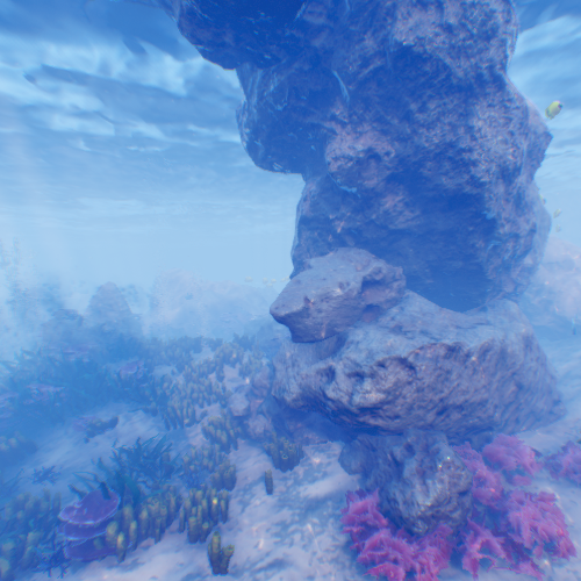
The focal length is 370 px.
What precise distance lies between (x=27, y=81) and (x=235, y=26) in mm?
12014

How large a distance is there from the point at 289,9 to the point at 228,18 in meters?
1.31

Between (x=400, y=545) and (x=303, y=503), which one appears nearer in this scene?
(x=400, y=545)

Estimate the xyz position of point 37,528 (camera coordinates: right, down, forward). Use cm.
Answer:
(-488, 464, 749)

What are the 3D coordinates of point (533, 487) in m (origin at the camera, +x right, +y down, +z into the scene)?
(5.51, 4.46, 7.86)

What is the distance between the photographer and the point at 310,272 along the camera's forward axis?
10.1 meters

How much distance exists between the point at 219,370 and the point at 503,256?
992 cm

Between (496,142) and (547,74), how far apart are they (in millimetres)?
10623

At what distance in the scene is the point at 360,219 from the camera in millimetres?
10499

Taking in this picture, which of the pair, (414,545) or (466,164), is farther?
(466,164)

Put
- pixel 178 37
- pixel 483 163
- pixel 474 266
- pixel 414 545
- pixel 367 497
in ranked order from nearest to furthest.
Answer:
pixel 414 545 → pixel 367 497 → pixel 483 163 → pixel 474 266 → pixel 178 37

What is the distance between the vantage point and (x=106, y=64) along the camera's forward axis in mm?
14369

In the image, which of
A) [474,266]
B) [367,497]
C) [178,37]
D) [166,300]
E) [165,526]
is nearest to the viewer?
[367,497]

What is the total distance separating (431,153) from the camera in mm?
8970

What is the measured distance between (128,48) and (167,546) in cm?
1482

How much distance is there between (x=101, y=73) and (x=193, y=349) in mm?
11292

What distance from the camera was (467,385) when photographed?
7968mm

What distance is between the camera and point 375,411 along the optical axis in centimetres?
770

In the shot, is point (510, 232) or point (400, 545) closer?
point (400, 545)

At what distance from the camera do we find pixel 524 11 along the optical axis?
11.4 metres

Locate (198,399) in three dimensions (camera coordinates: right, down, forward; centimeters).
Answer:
(-298, 359, 1236)

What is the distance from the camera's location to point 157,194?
3636 cm

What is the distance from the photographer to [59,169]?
90.0 feet
